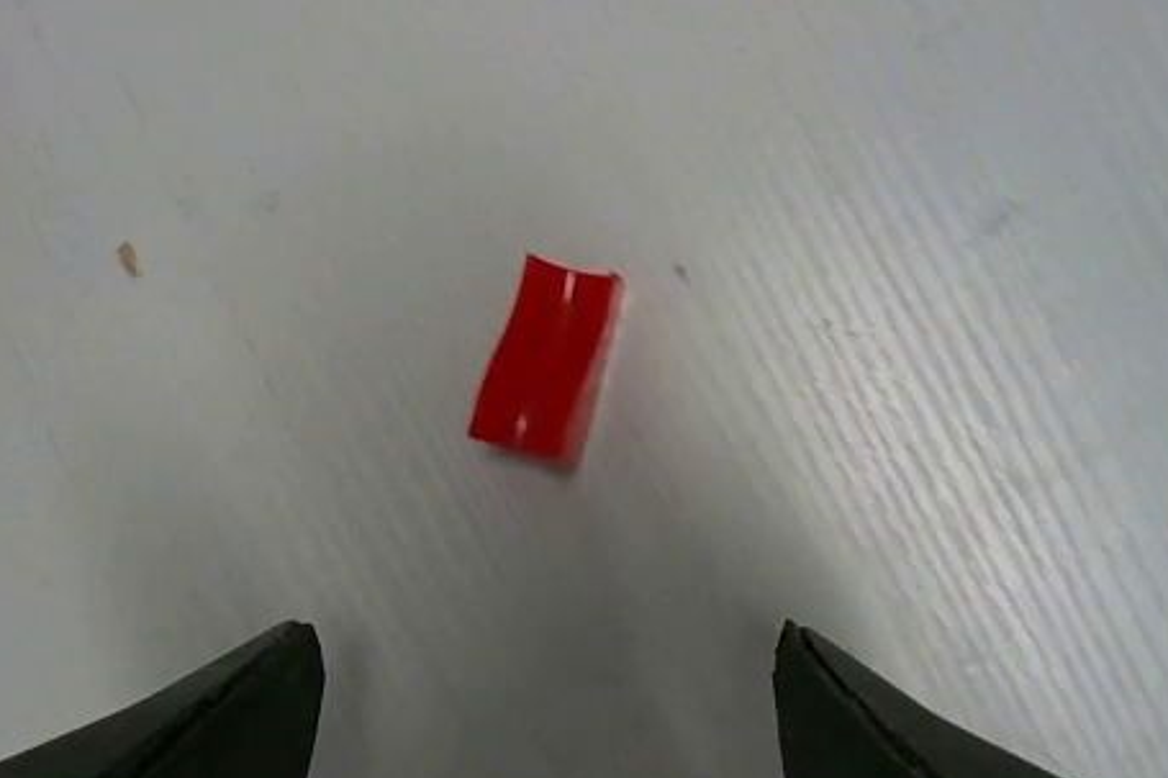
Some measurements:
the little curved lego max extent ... 32 mm
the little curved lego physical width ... 18 mm
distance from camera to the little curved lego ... 163 mm
